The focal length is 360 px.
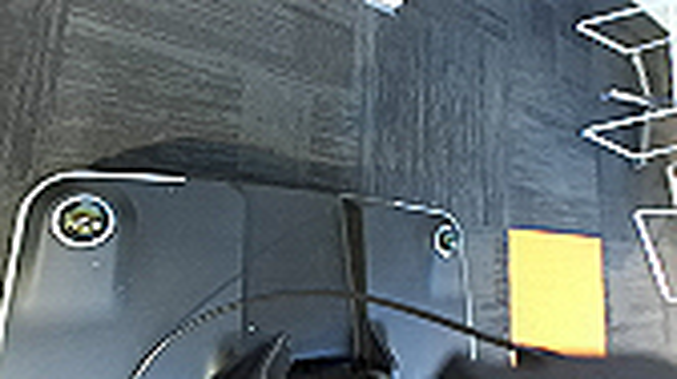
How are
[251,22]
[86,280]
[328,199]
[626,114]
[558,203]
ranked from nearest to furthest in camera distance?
[86,280] → [328,199] → [251,22] → [558,203] → [626,114]

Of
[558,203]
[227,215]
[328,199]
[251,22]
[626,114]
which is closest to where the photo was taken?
[227,215]

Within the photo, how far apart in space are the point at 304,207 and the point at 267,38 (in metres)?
0.452

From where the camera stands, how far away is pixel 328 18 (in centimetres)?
90.1

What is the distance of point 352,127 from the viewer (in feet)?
3.007

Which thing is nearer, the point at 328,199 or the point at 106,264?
the point at 106,264

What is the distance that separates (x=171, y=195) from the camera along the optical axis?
434 mm

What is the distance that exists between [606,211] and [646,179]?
44.9 cm

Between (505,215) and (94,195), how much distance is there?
3.887ft

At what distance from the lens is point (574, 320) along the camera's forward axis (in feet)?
4.395

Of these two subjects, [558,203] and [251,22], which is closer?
[251,22]

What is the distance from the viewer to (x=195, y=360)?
0.407 metres

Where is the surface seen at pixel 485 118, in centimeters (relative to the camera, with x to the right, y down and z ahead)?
(50.7, -26.9, 120.5)

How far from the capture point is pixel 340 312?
0.550m

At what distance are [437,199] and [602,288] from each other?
0.973 meters

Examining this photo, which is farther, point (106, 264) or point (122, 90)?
point (122, 90)

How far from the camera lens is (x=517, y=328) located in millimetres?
1198

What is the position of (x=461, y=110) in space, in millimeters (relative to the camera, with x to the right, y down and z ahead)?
(406, -282, 1147)

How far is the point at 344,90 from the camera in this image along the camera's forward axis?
91.0 centimetres

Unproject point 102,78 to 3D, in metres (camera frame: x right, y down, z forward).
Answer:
(-0.407, -0.213, 0.633)

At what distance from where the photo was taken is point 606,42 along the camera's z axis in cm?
171.5

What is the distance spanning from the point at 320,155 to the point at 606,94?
1579 millimetres

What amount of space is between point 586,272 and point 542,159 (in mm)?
489
